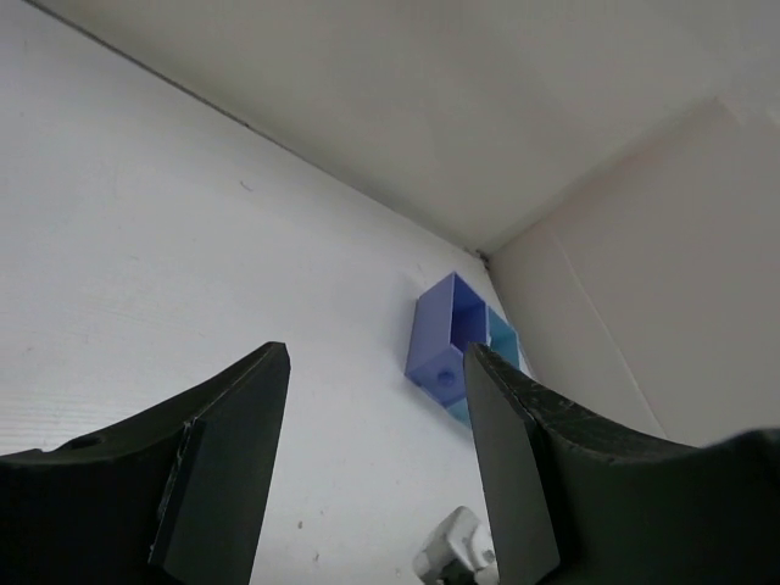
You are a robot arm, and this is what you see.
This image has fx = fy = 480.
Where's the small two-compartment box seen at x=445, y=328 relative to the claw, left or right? right
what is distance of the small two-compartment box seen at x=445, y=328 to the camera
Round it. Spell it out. fifty-eight centimetres
